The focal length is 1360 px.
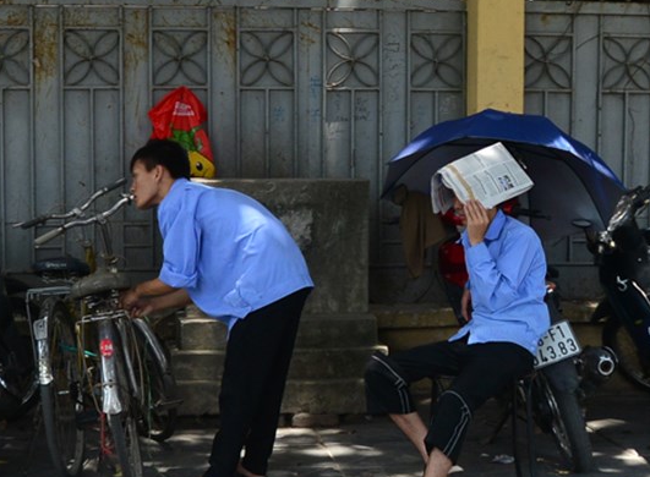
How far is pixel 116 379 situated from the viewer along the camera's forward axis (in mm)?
5388

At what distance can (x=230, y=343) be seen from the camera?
222 inches

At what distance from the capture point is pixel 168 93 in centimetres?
772

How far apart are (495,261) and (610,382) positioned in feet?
8.94

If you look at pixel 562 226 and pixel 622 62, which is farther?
pixel 622 62

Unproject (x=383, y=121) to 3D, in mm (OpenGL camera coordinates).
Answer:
(341, 679, -7899)

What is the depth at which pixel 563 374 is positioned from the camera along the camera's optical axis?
232 inches

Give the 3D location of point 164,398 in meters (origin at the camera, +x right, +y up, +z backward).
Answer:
(-0.72, -0.72, -6.13)

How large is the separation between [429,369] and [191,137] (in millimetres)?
2578

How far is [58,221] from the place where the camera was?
7.59 meters

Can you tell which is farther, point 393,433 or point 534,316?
point 393,433

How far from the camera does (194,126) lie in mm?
7582

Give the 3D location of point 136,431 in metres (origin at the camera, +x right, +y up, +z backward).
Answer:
(-0.78, -0.80, -5.63)

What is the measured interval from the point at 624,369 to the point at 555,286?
1.70m

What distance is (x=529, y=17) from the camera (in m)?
7.98

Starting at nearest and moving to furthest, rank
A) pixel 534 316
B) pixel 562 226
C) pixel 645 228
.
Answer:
pixel 534 316 < pixel 562 226 < pixel 645 228

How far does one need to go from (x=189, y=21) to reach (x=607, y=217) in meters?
2.70

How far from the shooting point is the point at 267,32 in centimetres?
781

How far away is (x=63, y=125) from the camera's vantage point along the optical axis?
7.68 m

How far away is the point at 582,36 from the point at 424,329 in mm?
2002

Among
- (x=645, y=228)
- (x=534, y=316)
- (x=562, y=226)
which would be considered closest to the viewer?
(x=534, y=316)

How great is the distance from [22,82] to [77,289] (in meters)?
2.56
